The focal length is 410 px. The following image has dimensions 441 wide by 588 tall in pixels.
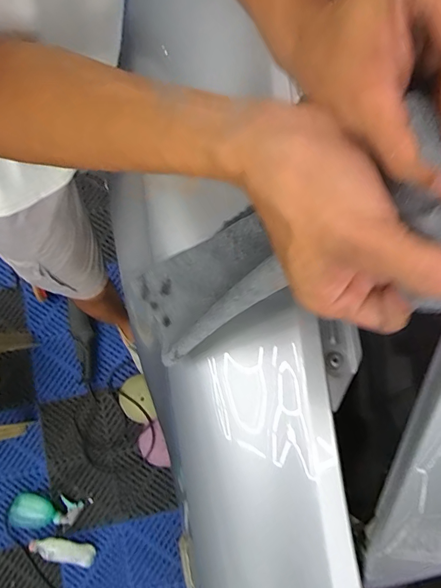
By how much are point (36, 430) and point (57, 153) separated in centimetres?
120.0

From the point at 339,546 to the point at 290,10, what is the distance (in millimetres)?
397

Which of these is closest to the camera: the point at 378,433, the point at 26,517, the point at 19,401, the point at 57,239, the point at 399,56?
the point at 399,56

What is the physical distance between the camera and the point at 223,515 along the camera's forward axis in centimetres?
47.7

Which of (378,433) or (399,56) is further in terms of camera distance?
(378,433)

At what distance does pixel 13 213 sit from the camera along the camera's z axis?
1.728 feet

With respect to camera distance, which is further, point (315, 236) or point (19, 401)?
point (19, 401)

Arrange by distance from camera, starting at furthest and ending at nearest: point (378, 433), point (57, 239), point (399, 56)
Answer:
point (57, 239), point (378, 433), point (399, 56)

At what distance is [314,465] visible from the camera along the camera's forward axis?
381 millimetres

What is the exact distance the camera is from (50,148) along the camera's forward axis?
269mm

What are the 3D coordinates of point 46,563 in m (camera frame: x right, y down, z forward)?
(-0.486, 0.752, 1.138)

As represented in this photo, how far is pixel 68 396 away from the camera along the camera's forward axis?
127.3 cm

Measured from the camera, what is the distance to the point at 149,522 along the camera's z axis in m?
1.191

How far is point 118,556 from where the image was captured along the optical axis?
1169mm

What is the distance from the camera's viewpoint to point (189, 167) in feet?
0.699

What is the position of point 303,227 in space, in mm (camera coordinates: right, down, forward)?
(37, -30, 183)

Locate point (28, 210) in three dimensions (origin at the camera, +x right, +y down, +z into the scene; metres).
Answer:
(-0.255, -0.111, 0.542)

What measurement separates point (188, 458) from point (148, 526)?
0.847 m

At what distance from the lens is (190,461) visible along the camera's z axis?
0.501 m

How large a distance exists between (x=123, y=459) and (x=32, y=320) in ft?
1.723

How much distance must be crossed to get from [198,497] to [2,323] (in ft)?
3.460

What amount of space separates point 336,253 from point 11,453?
135.3 cm

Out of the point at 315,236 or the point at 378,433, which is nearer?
the point at 315,236
